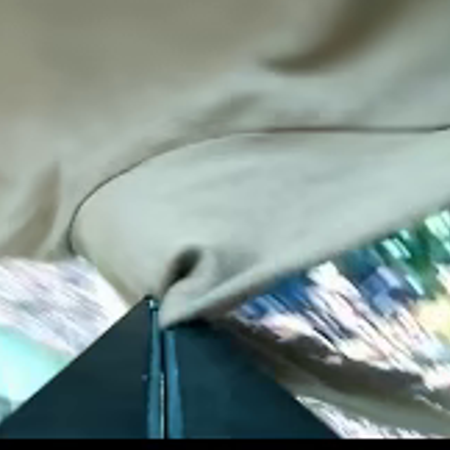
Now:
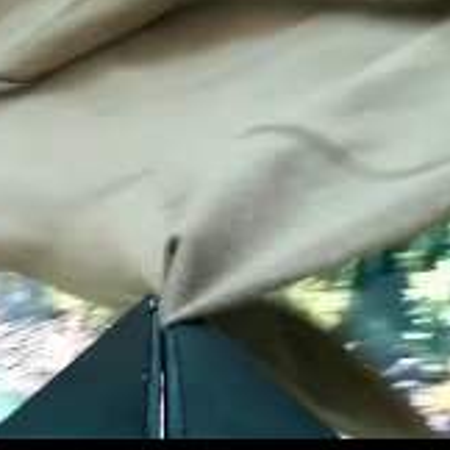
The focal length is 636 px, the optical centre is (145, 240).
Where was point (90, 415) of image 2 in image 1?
on the gripper
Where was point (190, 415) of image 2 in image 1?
on the gripper
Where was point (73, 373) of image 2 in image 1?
on the gripper
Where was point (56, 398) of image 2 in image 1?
on the gripper
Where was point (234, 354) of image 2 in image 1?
on the gripper
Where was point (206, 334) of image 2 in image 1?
on the gripper
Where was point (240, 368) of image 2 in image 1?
on the gripper
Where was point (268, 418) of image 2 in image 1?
on the gripper
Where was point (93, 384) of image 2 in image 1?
on the gripper
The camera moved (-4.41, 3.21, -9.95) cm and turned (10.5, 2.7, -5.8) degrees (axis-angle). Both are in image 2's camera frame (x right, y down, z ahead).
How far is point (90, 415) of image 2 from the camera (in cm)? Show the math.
Match in image 1: it moves with the camera, so can't triangulate
Depth by eye ≈ 10.3 cm
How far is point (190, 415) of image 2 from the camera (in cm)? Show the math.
Match in image 1: it moves with the camera, so can't triangulate
Depth by eye ≈ 10.7 cm
